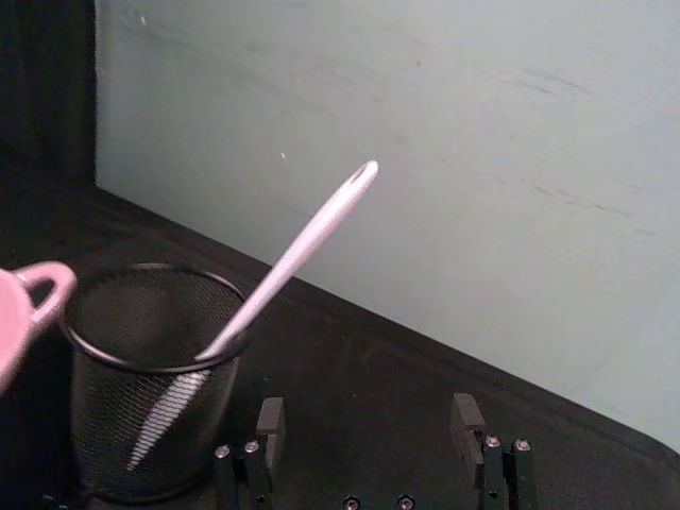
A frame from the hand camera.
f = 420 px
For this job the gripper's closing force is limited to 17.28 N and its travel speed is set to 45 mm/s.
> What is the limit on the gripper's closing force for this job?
The closing force is limited to 17.28 N.
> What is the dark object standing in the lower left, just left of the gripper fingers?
a black mesh holder
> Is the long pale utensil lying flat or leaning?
It is leaning at an angle with its lower end inside a container.
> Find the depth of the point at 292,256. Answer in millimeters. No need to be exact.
206 mm
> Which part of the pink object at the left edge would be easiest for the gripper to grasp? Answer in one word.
handle
